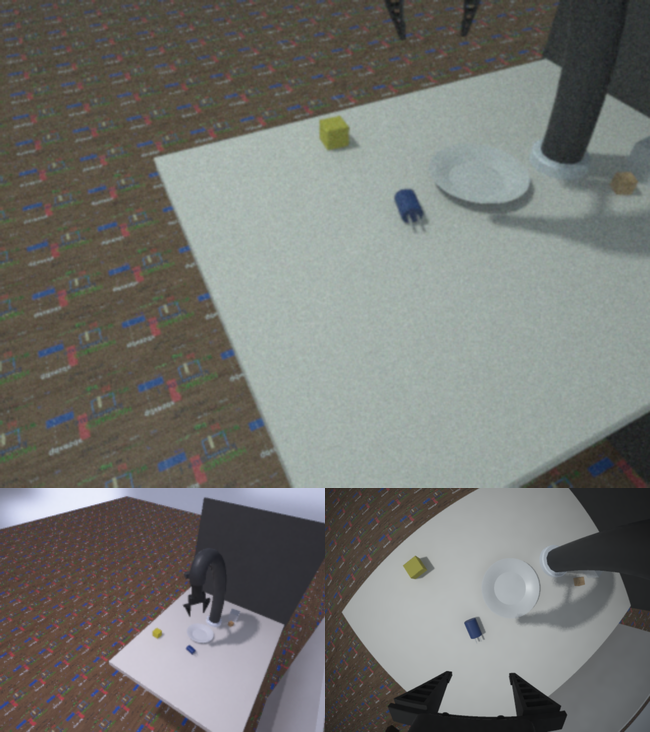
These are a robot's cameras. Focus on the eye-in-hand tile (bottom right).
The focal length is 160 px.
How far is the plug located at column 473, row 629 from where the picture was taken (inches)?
14.9
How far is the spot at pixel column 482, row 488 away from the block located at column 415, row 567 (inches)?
11.3
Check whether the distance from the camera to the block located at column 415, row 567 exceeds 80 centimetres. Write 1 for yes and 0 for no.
0
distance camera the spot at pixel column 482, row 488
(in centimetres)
35.8
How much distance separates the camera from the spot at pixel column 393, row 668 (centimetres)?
39.3
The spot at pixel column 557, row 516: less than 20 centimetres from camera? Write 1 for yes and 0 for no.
0
